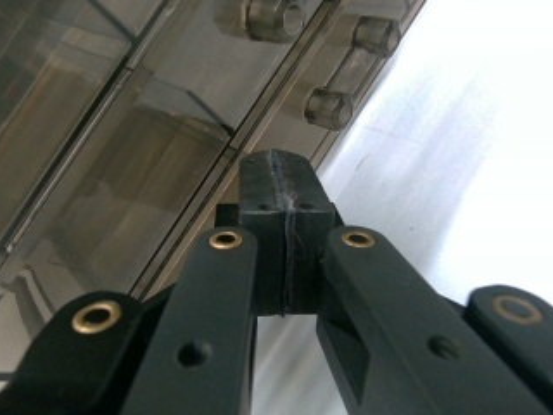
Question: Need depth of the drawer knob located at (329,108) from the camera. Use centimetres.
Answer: 11

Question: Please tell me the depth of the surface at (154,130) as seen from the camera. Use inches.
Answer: 3

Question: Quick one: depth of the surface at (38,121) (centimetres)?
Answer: 6

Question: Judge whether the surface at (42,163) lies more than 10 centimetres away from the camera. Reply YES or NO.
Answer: NO

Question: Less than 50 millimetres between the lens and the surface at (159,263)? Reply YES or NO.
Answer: NO

